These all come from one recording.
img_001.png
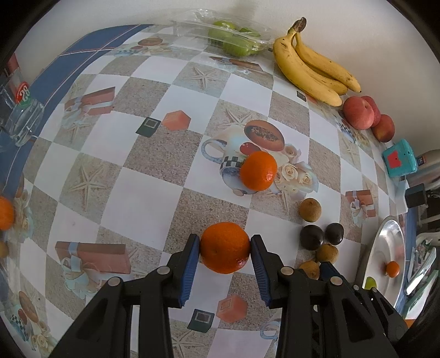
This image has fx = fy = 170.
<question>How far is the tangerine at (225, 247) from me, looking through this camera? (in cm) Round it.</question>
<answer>11</answer>
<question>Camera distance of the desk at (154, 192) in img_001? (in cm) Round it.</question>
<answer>15</answer>
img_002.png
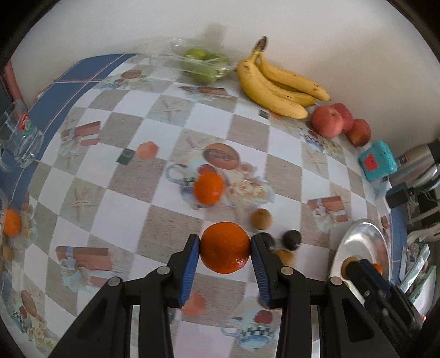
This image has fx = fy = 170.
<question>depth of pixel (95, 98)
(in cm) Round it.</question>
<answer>22</answer>
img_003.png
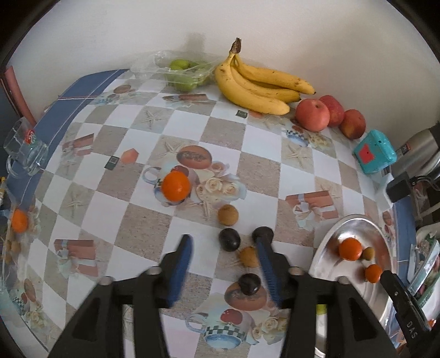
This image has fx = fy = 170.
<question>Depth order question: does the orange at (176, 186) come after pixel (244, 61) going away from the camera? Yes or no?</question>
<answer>no</answer>
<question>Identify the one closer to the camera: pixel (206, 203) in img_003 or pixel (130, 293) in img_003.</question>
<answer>pixel (130, 293) in img_003</answer>
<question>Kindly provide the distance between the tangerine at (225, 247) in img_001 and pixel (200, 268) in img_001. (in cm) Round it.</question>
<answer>5</answer>
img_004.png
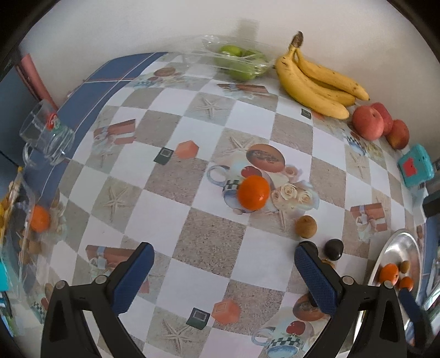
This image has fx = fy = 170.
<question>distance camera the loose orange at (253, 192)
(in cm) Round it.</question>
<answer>17</answer>
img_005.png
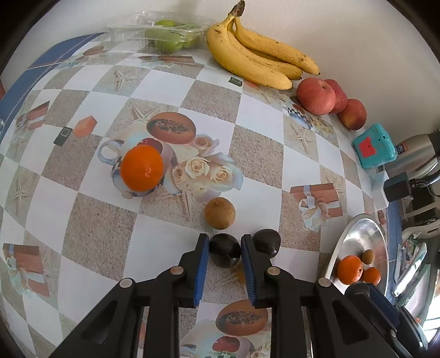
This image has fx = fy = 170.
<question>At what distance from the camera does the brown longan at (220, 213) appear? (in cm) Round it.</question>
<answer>13</answer>
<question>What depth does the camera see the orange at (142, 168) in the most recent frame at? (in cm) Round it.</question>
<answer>11</answer>
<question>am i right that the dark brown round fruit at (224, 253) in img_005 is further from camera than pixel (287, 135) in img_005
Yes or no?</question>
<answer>no</answer>
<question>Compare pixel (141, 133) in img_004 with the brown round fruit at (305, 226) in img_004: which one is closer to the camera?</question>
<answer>brown round fruit at (305, 226) in img_004</answer>
